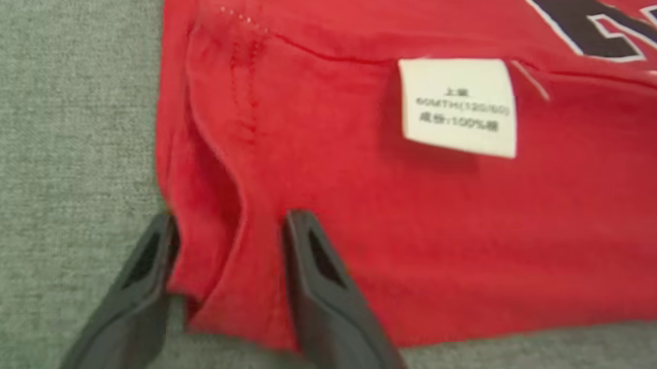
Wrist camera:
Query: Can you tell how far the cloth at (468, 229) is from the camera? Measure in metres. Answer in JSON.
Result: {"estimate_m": 0.115}
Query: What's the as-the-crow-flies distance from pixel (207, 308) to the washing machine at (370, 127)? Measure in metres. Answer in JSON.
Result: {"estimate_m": null}
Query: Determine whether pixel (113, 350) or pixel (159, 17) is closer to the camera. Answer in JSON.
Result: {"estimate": "pixel (113, 350)"}
